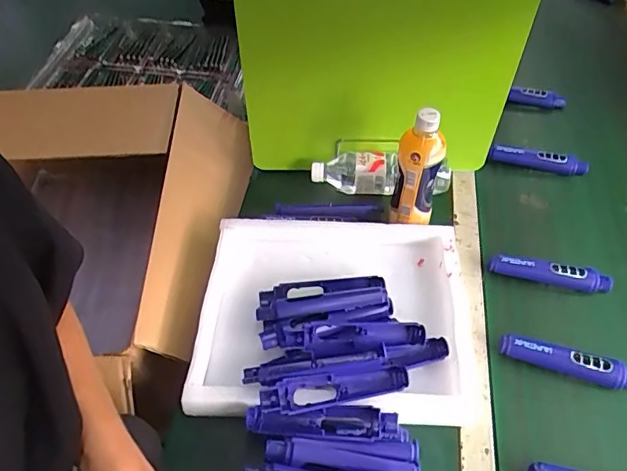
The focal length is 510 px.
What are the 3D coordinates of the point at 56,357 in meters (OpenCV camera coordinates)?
(-0.165, 0.078, 0.329)

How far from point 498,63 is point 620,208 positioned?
45.5 centimetres

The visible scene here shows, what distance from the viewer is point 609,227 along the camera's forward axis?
2.756 feet

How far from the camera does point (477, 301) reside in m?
0.730

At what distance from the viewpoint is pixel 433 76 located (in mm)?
661

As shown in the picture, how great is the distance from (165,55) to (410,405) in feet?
4.106

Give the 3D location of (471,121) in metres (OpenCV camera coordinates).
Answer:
(0.222, -0.159, 0.720)

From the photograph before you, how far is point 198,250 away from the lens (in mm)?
826

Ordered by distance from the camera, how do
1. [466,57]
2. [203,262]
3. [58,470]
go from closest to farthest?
[58,470], [466,57], [203,262]

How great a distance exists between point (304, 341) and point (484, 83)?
38.0 centimetres

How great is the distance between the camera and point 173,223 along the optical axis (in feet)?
2.827

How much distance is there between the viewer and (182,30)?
1657 millimetres

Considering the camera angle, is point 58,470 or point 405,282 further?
point 405,282

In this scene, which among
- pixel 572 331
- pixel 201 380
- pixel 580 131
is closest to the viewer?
pixel 201 380

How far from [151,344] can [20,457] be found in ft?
1.173

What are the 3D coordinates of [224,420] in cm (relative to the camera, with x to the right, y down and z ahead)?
(-11.3, 23.6, 65.6)

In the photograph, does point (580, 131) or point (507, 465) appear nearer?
point (507, 465)

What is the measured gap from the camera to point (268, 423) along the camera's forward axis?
605mm

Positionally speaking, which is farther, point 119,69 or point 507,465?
point 119,69

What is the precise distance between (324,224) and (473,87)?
29.4 centimetres

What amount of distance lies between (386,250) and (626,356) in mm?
349

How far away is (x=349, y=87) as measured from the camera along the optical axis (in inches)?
29.27

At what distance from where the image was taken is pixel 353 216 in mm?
827
